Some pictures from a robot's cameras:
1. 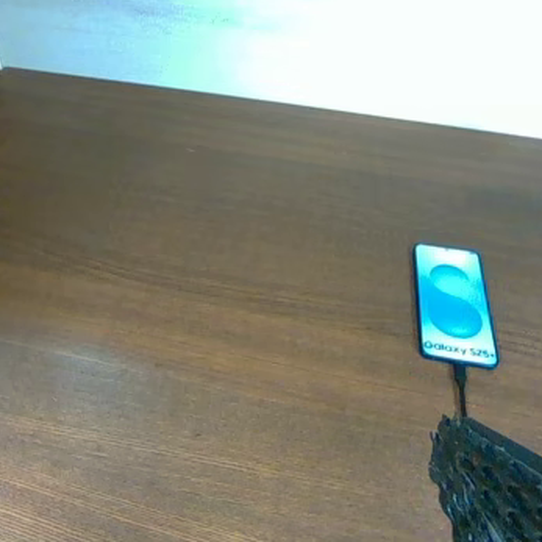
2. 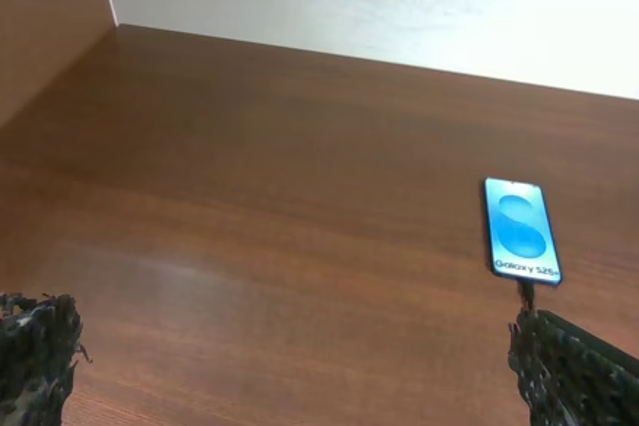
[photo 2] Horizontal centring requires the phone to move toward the left.
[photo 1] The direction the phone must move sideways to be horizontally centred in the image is left.
